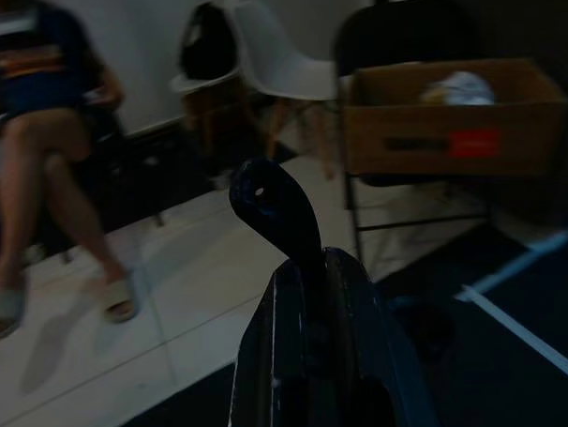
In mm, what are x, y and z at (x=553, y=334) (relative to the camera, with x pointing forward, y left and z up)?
(865, -609, -273)

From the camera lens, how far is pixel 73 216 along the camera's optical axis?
112.6cm

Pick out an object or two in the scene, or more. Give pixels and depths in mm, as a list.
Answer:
- seated person (50,130): 1086 mm

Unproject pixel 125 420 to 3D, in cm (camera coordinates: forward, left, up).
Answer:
(91.4, 37.9, -49.4)

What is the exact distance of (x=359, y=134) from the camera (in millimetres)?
862

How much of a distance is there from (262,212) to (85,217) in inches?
47.96

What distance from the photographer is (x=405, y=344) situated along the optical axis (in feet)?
0.231

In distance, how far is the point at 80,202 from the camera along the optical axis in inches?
44.59

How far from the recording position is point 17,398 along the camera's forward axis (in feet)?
3.350

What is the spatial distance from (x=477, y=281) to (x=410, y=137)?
0.449 m

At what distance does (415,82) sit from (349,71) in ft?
0.567

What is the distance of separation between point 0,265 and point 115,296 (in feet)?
1.043

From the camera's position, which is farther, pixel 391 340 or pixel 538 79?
pixel 538 79

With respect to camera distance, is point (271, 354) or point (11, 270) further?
point (11, 270)

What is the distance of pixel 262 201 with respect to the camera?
0.086 m

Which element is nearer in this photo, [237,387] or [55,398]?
[237,387]

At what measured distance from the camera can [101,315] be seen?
1.203 m

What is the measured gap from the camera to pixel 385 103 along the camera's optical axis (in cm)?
100.7
